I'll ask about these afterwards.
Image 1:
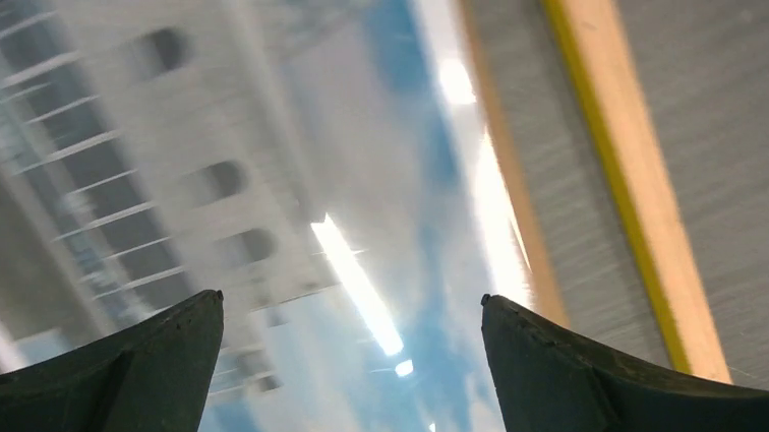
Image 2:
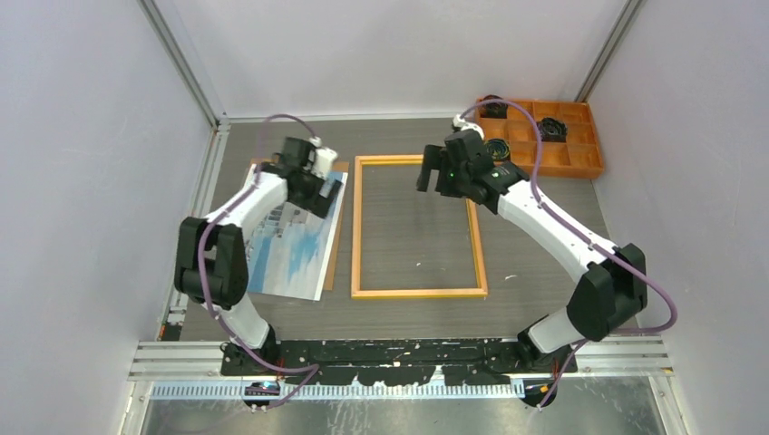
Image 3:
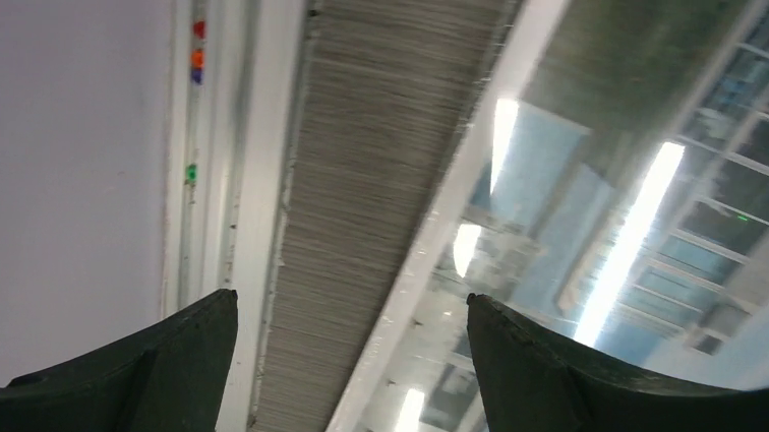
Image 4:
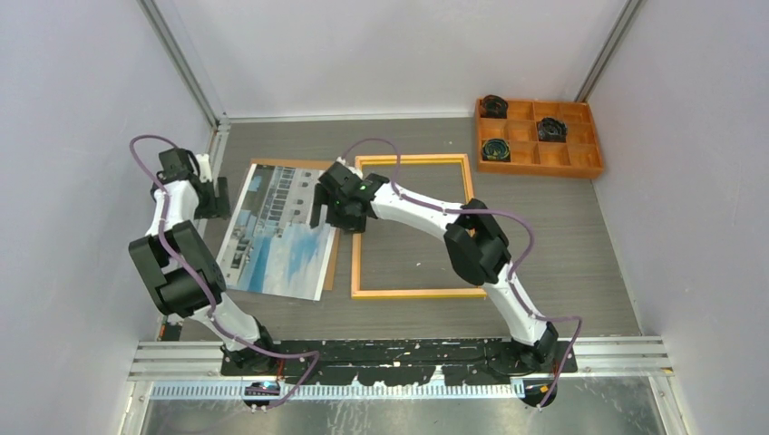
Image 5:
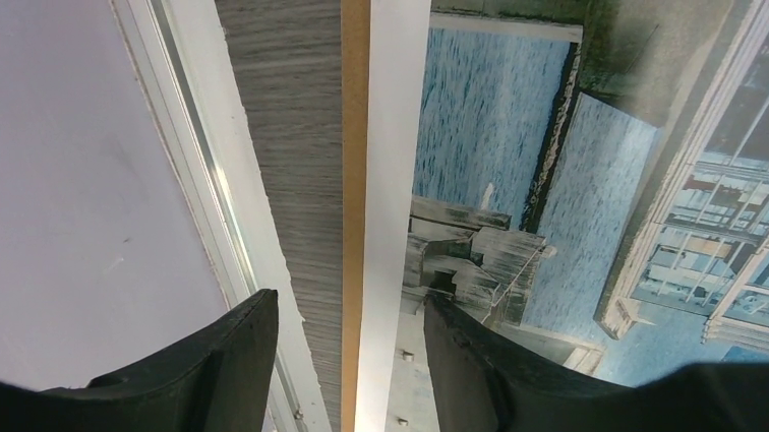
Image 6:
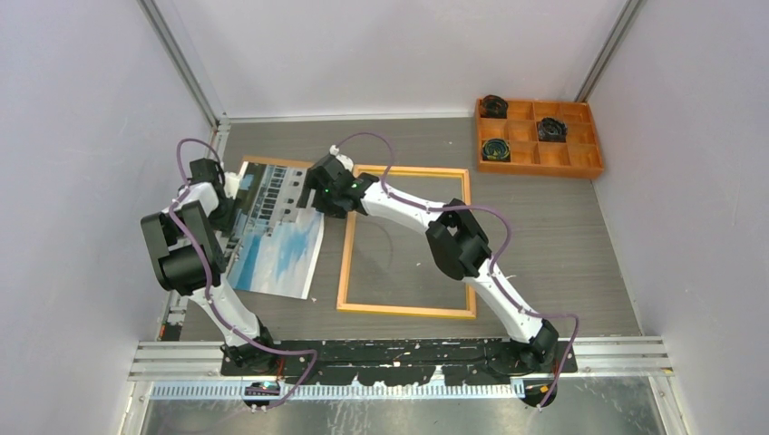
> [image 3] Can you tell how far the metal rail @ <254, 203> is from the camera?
It's 23.8 cm away.
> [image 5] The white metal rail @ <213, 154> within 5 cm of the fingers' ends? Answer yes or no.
no
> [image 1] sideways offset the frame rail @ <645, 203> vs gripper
Roughly 12.9 cm right.
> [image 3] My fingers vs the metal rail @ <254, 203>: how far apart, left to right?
5.4 cm left, approximately.
